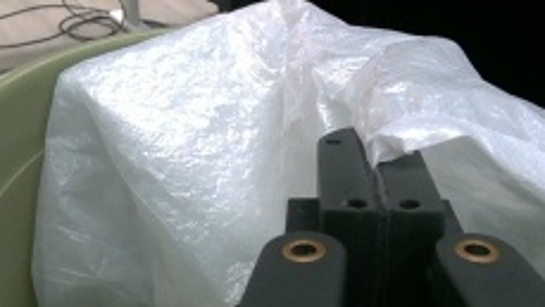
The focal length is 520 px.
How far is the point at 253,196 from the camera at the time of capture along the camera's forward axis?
0.156 metres

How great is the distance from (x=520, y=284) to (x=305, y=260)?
0.029 meters

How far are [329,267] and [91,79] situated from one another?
0.142 meters

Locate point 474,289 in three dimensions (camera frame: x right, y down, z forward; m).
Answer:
(0.027, 0.018, 0.065)

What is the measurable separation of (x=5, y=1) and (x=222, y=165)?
2423mm

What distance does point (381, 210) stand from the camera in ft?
0.287

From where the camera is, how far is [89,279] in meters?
0.179

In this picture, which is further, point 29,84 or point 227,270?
point 29,84

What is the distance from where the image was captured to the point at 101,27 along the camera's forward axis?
215.7 cm

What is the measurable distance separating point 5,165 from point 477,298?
0.169 metres

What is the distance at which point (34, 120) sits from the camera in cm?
19.8

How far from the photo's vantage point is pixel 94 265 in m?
0.179

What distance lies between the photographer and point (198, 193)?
0.158m

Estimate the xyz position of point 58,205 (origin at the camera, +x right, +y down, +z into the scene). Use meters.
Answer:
(-0.073, 0.018, 0.185)

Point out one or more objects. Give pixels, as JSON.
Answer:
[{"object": "white film", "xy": [184, 163]}]

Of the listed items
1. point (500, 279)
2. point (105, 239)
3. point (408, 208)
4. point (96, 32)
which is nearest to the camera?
point (500, 279)

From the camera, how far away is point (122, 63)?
192mm

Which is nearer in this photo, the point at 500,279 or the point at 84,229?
the point at 500,279
